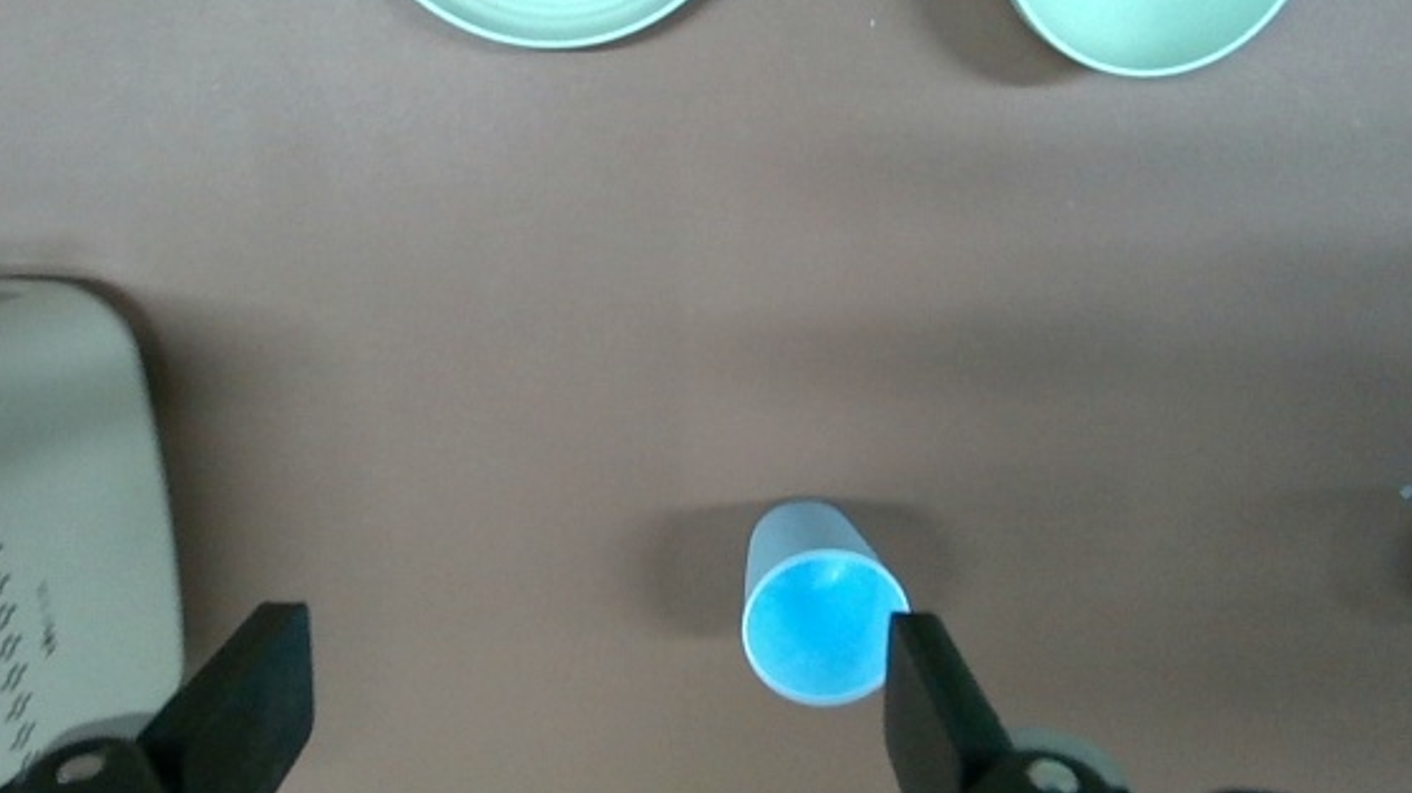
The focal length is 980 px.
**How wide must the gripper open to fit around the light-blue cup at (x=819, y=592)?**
Looks like 7.5 centimeters.

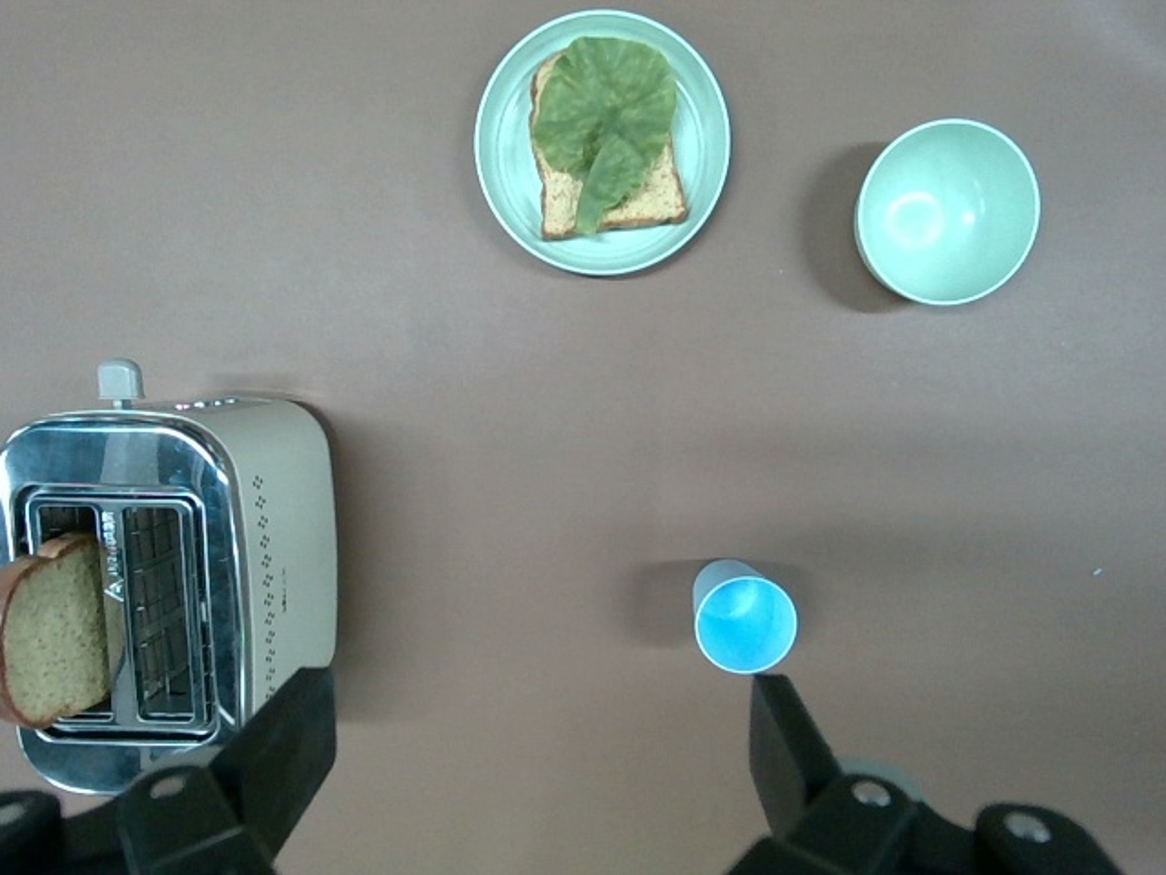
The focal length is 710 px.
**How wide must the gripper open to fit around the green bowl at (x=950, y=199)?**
Looks like 13.1 centimeters.

